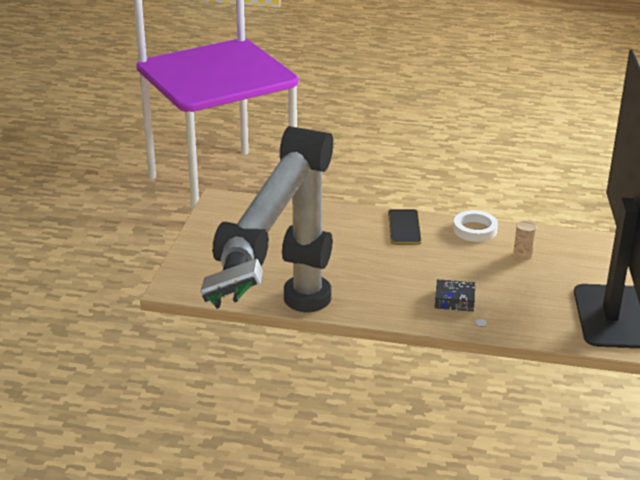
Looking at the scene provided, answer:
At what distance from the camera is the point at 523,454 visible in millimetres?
2952

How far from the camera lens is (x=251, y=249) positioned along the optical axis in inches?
85.97

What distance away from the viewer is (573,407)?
10.198ft

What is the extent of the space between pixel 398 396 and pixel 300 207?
0.99 meters

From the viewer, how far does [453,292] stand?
246.5 cm

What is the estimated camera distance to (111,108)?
4.65 meters

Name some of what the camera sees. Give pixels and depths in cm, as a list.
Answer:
- cylinder [524,240]: 259.7 cm

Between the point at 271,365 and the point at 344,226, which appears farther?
the point at 271,365

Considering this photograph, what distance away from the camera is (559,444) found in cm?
298.4

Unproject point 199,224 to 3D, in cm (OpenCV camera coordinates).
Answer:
(-29.1, -3.7, 275.2)

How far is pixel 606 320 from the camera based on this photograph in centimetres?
241.6

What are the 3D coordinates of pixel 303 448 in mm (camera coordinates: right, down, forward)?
(-43, 543, 2966)

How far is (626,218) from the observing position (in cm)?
228.0

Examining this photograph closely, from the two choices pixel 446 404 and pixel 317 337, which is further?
pixel 317 337

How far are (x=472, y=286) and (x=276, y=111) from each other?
90.56 inches

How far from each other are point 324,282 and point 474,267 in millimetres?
363

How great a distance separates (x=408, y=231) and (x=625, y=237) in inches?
22.79

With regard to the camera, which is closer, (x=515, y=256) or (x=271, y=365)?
(x=515, y=256)
